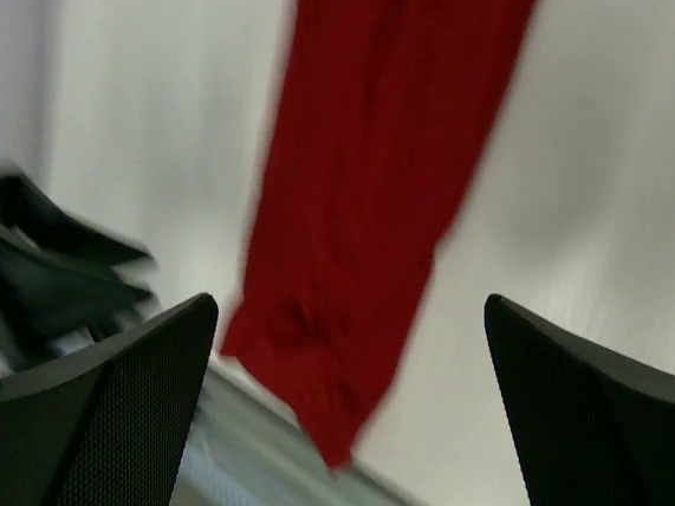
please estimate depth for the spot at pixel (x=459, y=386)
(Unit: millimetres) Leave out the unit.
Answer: 361
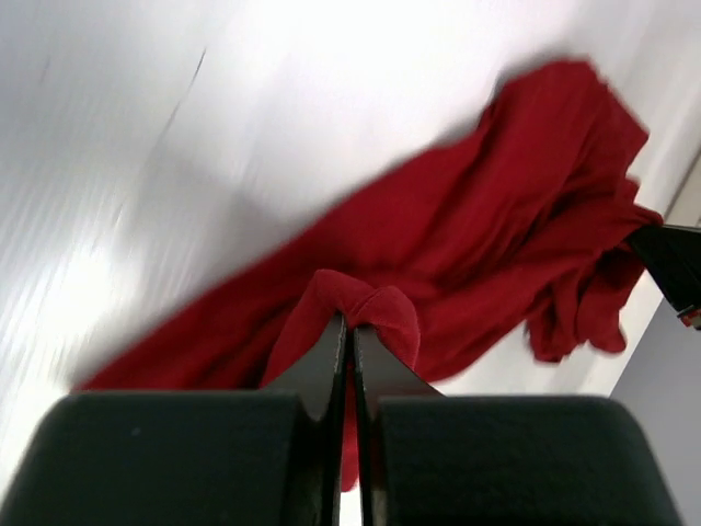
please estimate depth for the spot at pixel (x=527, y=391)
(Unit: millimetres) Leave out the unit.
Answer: 495
